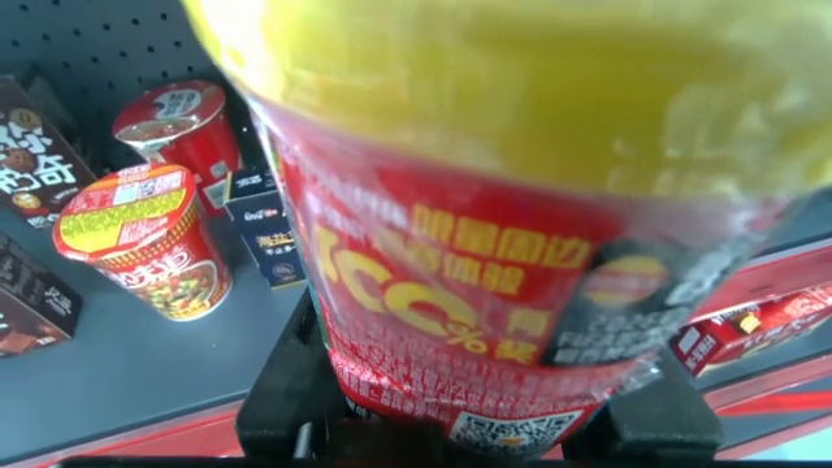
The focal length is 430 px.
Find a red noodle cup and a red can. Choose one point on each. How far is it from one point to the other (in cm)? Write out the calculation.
Red noodle cup: at (131, 229), depth ≈ 27.7 cm
Red can: at (172, 124), depth ≈ 35.5 cm
Offset across the image ≈ 9.2 cm
Depth offset = 35.5 - 27.7 = 7.8 cm
Distance = sqrt(offset across the image^2 + depth offset^2) = sqrt(9.2^2 + 7.8^2) = 12.1 cm
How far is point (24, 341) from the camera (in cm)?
32.8
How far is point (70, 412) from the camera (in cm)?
30.6
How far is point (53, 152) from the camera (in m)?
0.38
